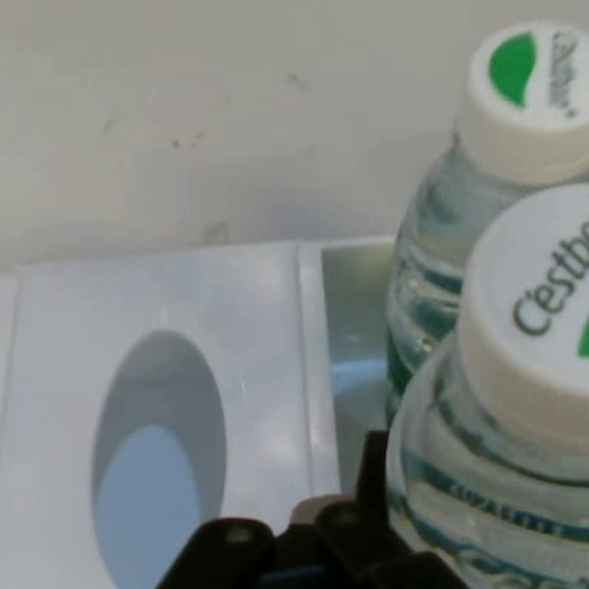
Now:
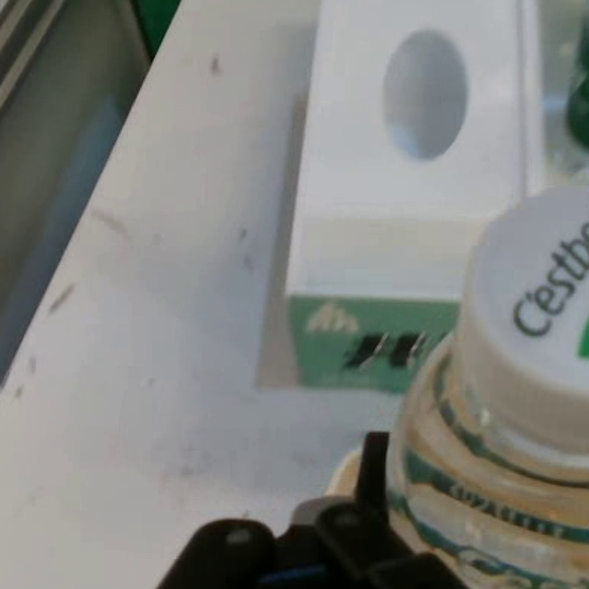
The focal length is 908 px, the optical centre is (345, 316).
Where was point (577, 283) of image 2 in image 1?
moved
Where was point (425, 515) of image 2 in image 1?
moved
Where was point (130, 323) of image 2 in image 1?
out of view
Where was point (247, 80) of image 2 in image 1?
out of view
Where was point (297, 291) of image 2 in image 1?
out of view
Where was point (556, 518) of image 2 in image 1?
moved
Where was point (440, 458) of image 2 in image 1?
moved
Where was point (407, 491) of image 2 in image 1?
moved
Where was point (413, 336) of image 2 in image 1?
out of view
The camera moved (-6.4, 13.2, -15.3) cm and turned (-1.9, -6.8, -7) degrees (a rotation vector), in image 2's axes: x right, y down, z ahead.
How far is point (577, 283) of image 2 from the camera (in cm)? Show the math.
Match in image 1: it moved, so can't triangulate
Depth ≈ 11.9 cm
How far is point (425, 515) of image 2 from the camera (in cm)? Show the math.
Match in image 1: it moved, so can't triangulate
Depth ≈ 14.9 cm
